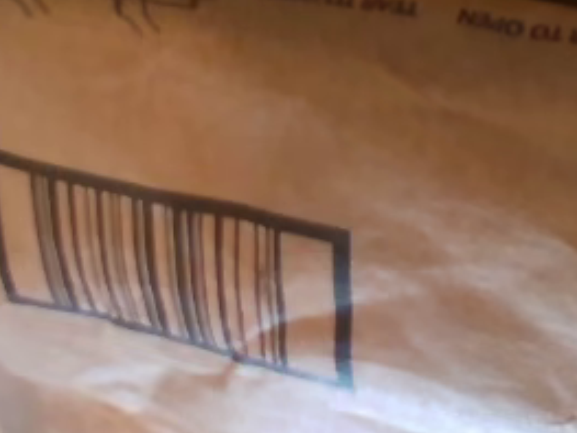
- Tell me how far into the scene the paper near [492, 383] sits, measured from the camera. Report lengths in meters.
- 0.231 m
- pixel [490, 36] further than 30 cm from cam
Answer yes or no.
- no
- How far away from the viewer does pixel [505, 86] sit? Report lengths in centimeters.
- 20.3 cm
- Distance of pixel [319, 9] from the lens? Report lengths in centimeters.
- 21.6 cm
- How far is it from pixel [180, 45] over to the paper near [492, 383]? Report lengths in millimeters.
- 79 mm
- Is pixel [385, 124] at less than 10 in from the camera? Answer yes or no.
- yes
